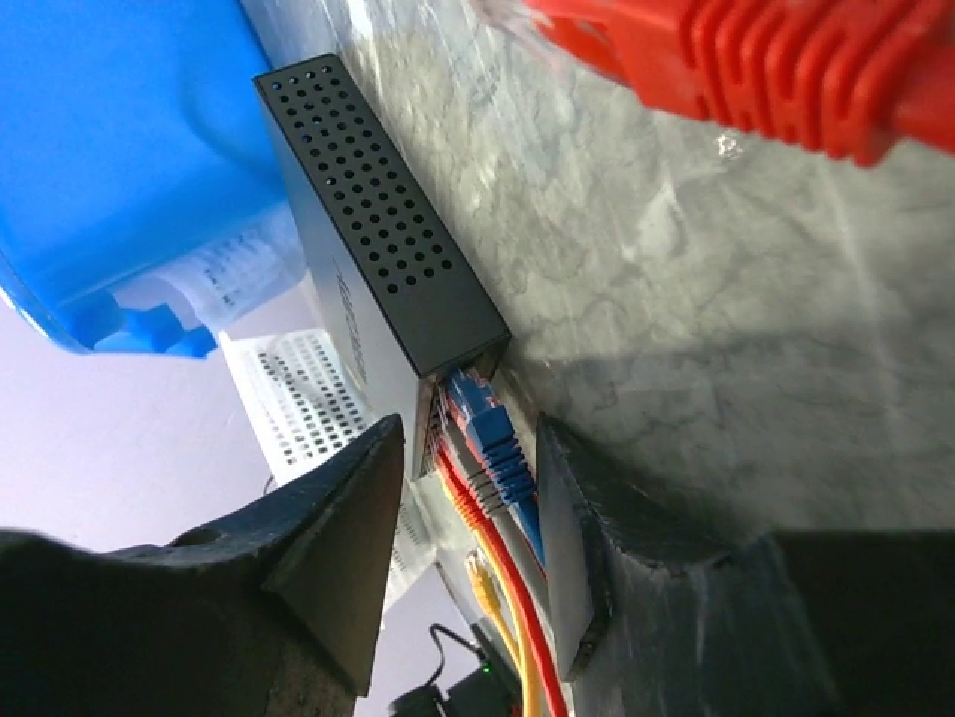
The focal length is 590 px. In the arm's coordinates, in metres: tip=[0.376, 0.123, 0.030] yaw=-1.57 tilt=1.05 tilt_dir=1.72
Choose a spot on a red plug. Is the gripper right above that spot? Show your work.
Red plug: at (840, 78)
Where the gripper would land: (468, 428)
Offset right in the picture ≈ 0.037 m
Offset up in the picture ≈ 0.110 m
Picture right, in the arm's axes = (cos(yaw), sin(yaw)) = (cos(-1.57), sin(-1.57)) = (0.001, -1.000)
Picture up, in the arm's axes = (-sin(yaw), cos(yaw)) = (1.000, 0.001)
Move = offset right × picture right + offset up × picture up = 0.037 × (0.001, -1.000) + 0.110 × (1.000, 0.001) = (0.110, -0.037) m
Target = tip + move = (0.376, 0.123) + (0.110, -0.037) = (0.486, 0.086) m
Distance to move = √(0.110² + (-0.037)²) = 0.116 m
Lined up (within 0.02 m)? 0.116 ≥ 0.02, so no
